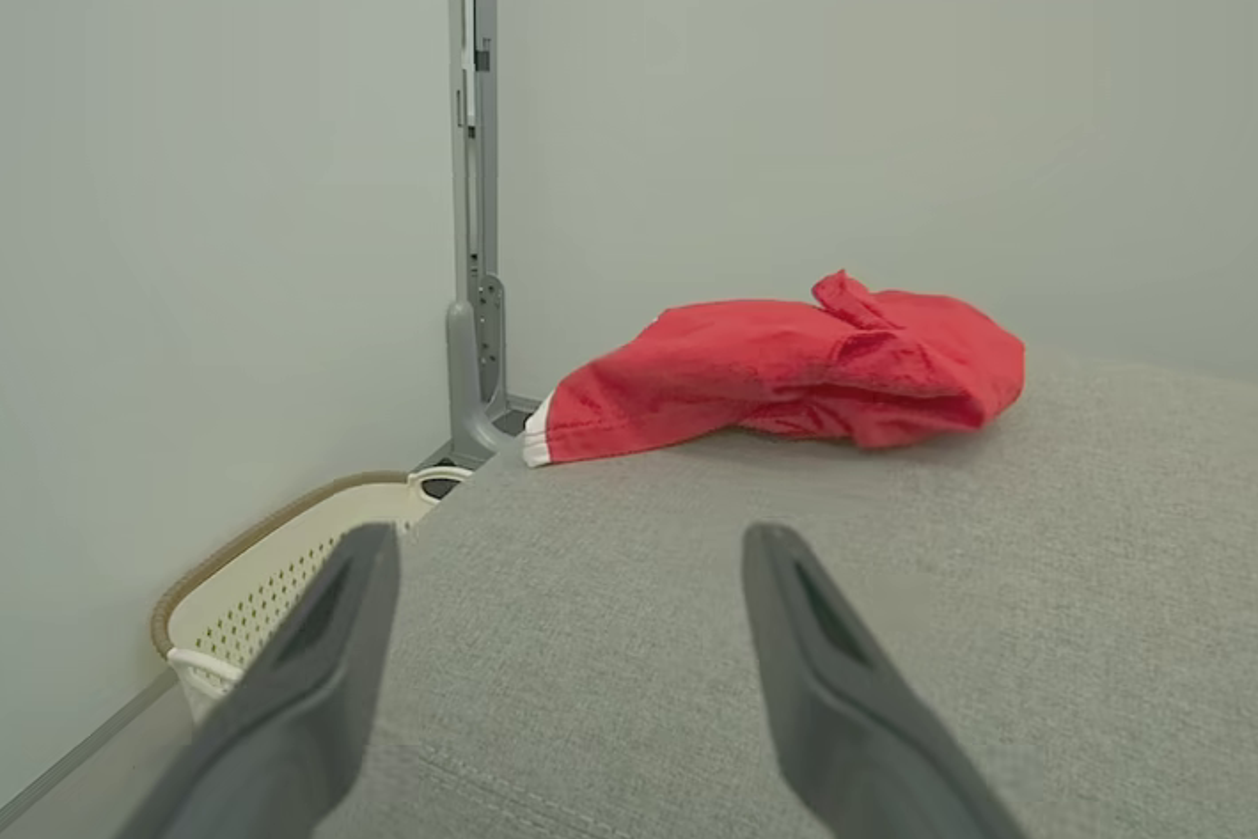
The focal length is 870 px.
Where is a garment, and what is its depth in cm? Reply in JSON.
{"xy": [797, 373], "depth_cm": 38.5}
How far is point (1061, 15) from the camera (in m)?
0.721
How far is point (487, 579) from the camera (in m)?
0.366
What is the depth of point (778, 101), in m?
0.863
